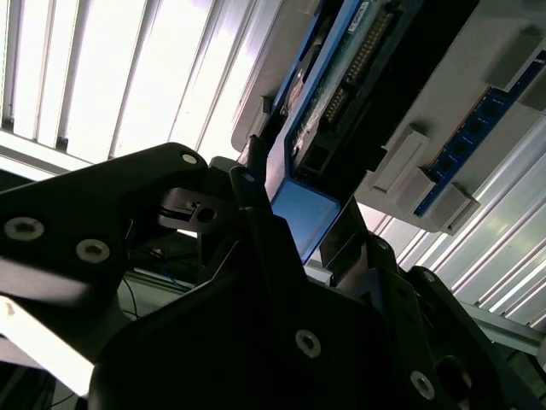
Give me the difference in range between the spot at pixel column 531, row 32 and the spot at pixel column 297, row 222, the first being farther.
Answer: roughly 10.7 cm
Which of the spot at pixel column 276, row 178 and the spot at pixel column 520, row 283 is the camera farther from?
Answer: the spot at pixel column 520, row 283
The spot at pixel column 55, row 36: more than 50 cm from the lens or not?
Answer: no
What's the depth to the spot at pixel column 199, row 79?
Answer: roughly 24.2 cm
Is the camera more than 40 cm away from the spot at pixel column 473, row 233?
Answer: no
